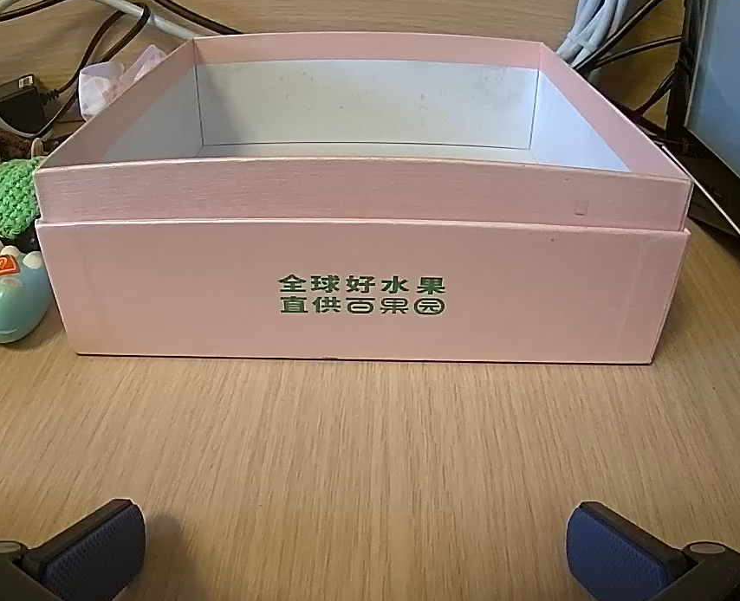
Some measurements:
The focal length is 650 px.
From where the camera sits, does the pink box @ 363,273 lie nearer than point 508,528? nope
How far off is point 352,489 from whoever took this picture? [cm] The depth is 15.8 cm.
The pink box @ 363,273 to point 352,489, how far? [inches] Best guess: 2.3 in.
